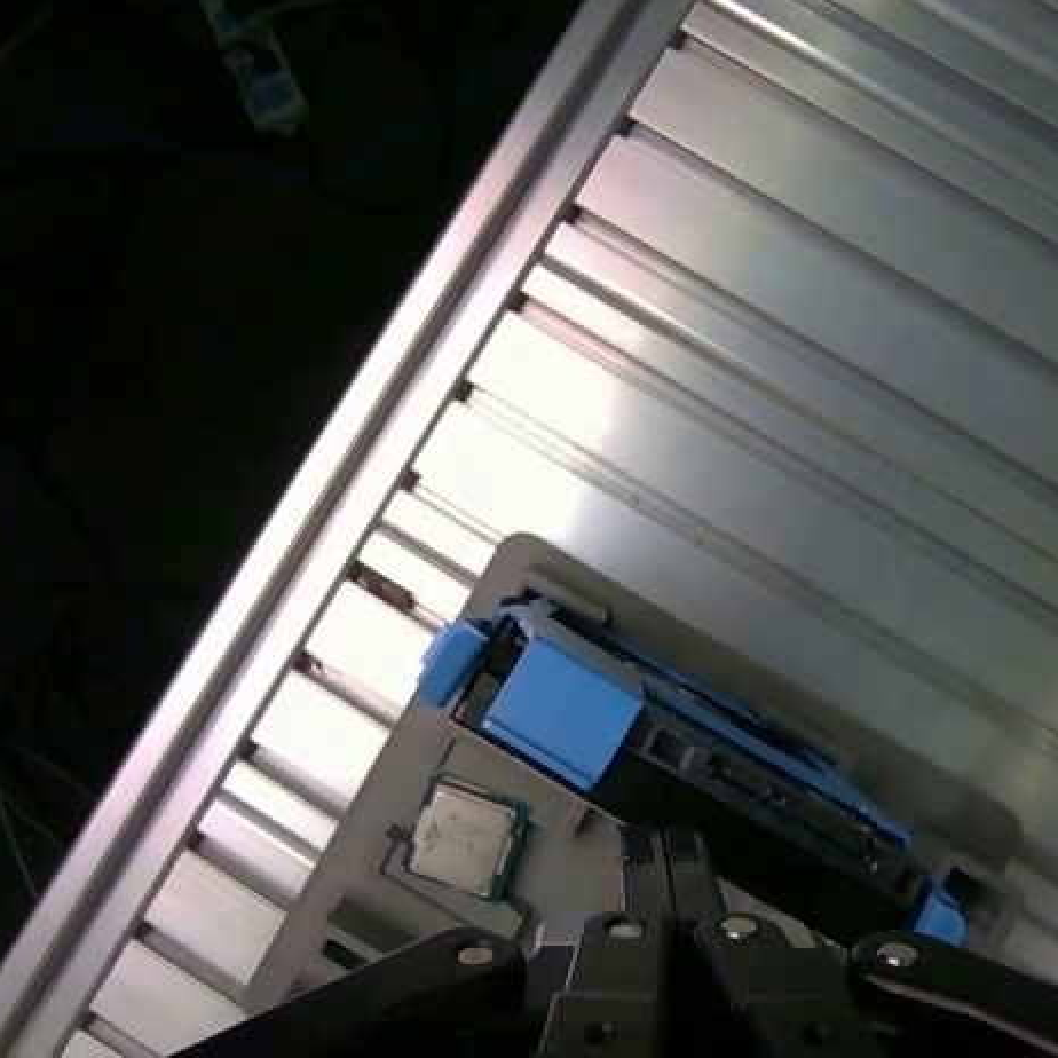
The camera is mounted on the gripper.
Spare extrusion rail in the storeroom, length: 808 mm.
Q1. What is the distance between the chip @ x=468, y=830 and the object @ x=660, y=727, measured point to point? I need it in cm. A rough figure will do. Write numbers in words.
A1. sixteen centimetres

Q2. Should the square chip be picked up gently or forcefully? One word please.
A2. Gently

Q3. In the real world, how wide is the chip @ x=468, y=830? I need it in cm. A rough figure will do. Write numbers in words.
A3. four centimetres

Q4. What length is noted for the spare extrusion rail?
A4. The spare extrusion rail is noted as 808 mm long.

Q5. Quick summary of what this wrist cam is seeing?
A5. A black gripper is over a grey fixture holding a square chip and a blue-and-black part, on a slotted metal table with a dark area beside it.

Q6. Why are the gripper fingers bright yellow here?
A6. They aren't yellow, the gripper fingers are black.

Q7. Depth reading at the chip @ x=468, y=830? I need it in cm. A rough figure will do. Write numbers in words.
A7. thirty-two centimetres

